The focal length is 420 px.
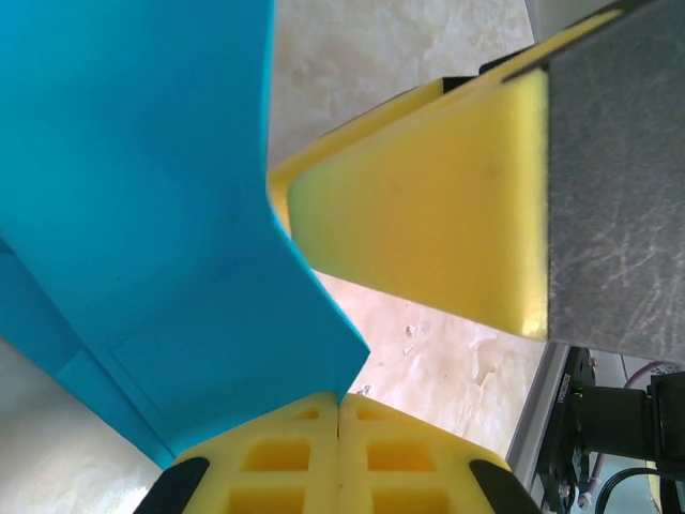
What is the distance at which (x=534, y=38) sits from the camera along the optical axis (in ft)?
1.584

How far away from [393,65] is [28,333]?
21.9 cm

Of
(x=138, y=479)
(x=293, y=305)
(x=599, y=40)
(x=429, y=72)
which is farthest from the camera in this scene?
(x=429, y=72)

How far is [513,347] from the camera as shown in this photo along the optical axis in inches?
13.23

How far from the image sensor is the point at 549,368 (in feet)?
1.304

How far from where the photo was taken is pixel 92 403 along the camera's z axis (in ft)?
0.346

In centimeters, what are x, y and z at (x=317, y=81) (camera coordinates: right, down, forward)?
(-0.8, -8.1, 19.0)

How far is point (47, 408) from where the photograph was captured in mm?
102

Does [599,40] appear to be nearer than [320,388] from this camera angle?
Yes

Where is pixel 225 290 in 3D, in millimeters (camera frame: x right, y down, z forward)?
(-25, 7, 96)

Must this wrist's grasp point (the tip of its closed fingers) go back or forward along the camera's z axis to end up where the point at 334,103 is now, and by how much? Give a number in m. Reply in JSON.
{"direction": "forward", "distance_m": 0.104}

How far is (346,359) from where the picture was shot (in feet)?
0.304

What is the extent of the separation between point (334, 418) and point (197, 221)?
0.169 ft

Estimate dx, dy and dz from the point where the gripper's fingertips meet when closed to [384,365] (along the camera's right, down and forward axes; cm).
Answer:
(2.3, 1.7, 11.2)

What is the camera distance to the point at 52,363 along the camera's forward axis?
102mm

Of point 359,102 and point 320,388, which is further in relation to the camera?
point 359,102

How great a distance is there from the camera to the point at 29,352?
9.9 cm

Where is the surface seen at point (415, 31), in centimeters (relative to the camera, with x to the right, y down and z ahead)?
(5.1, -14.6, 26.7)

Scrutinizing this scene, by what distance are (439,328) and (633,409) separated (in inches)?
9.60

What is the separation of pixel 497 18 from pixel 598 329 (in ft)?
1.417

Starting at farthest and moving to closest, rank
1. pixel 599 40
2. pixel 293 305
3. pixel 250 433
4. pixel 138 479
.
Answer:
pixel 138 479
pixel 293 305
pixel 250 433
pixel 599 40

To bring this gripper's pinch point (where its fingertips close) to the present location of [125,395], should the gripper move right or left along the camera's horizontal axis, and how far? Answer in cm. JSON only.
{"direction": "left", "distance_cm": 5.5}

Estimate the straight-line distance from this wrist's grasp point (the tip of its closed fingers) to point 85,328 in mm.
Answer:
66

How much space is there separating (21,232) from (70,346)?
0.097 feet

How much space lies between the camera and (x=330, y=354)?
93 mm

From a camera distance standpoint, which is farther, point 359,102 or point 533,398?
point 533,398

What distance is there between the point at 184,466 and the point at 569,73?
69 mm
